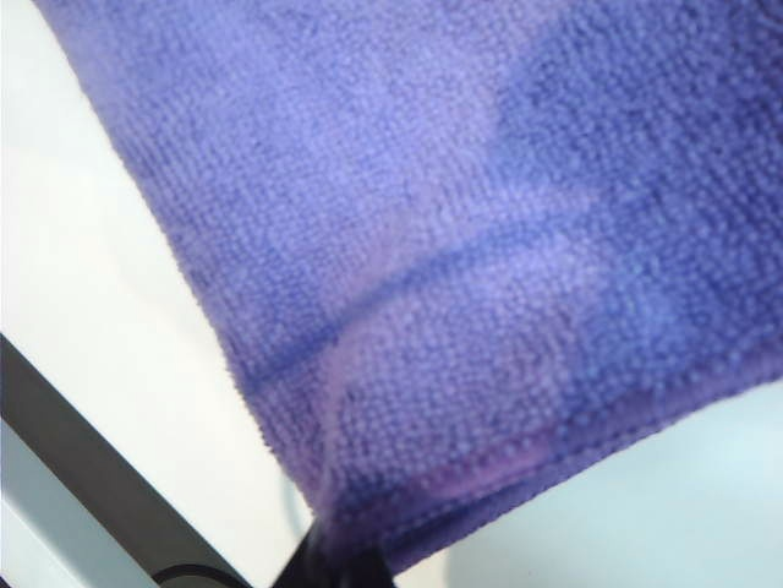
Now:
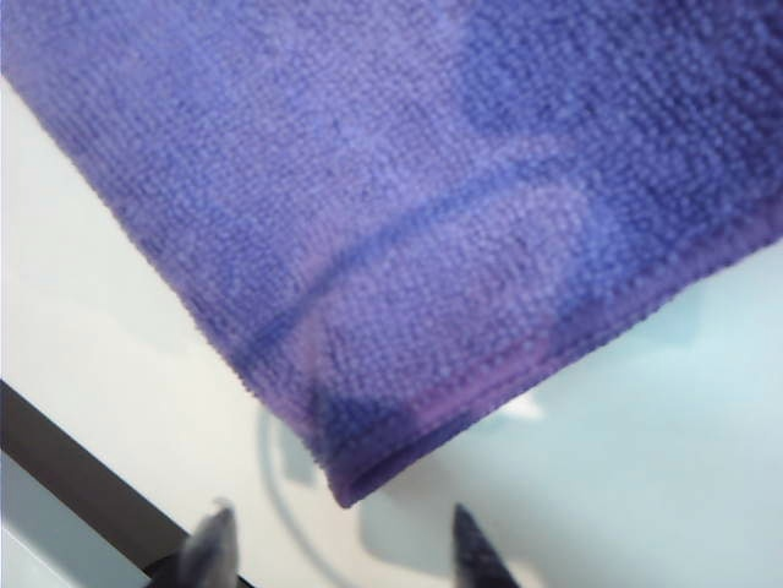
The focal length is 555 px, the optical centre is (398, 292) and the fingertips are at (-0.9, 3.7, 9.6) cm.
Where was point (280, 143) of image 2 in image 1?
[349, 196]
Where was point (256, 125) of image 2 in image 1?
[328, 176]
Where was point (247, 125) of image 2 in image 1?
[320, 174]
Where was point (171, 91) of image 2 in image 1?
[251, 131]
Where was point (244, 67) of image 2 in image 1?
[326, 121]
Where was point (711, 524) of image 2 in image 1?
out of view
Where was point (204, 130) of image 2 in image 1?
[276, 172]
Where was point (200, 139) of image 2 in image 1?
[270, 179]
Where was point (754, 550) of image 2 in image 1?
out of view
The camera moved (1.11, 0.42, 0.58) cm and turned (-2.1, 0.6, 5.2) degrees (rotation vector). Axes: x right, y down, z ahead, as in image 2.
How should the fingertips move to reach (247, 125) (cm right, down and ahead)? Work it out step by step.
Same point in image 1: (320, 174)
Lens distortion: small
Corrected for the turn = (320, 174) rotated by (2.1, -0.6, -5.2) degrees = (302, 160)
Shift in x = 302 - 247 = 55 px
Pixels from centre = 302 - 398 = -96 px
Depth = (focal length · move right - pixels from centre · move ahead) / shift = (555 · 1.11 - (-96) · 0.58) / 55 = (616.05 - (-55.68)) / 55 = 671.73 / 55 = 12.2 cm
Right of the camera = (x - centre x) · depth / focal length = (247 - 398) · 12.2 / 555 = -3.3 cm
Down from the camera = (y - centre y) · depth / focal length = (125 - 292) · 12.2 / 555 = -3.7 cm
From the fingertips = (right, down, depth) - fingertips = (-3.3, -3.7, 12.2) - (-0.9, 3.7, 9.6) = (-2.4, -7.4, 2.6) cm
Between the fingers? no
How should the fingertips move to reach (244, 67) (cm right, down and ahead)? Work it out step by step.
Same point in image 1: (326, 121)
Lens distortion: small
Corrected for the turn = (326, 121) rotated by (2.1, -0.6, -5.2) degrees = (303, 106)
Shift in x = 303 - 244 = 59 px
Pixels from centre = 303 - 398 = -95 px
Depth = (focal length · move right - pixels from centre · move ahead) / shift = (555 · 1.11 - (-95) · 0.58) / 59 = (616.05 - (-55.1)) / 59 = 671.15 / 59 = 11.4 cm
Right of the camera = (x - centre x) · depth / focal length = (244 - 398) · 11.4 / 555 = -3.2 cm
Down from the camera = (y - centre y) · depth / focal length = (67 - 292) · 11.4 / 555 = -4.6 cm
From the fingertips = (right, down, depth) - fingertips = (-3.2, -4.6, 11.4) - (-0.9, 3.7, 9.6) = (-2.3, -8.3, 1.8) cm
Between the fingers? no
